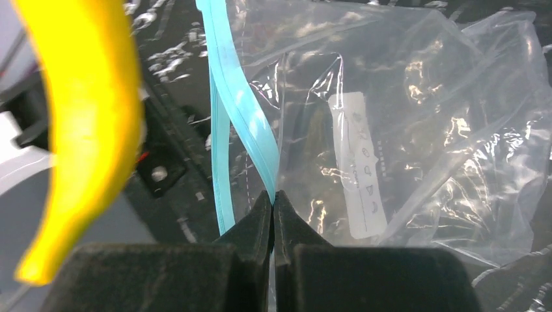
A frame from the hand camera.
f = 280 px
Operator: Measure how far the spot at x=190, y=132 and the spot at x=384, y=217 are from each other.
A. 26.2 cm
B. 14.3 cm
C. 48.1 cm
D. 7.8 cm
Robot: A. 26.2 cm
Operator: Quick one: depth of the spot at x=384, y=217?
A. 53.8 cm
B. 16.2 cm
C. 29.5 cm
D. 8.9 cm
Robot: C. 29.5 cm
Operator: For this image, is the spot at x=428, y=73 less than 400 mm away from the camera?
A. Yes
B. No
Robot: A. Yes
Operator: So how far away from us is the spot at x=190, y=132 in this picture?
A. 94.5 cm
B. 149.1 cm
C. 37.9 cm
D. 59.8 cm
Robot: C. 37.9 cm
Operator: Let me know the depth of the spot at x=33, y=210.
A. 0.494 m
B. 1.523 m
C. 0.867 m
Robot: A. 0.494 m
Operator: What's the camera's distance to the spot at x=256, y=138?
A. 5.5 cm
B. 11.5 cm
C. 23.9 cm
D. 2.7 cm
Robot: B. 11.5 cm
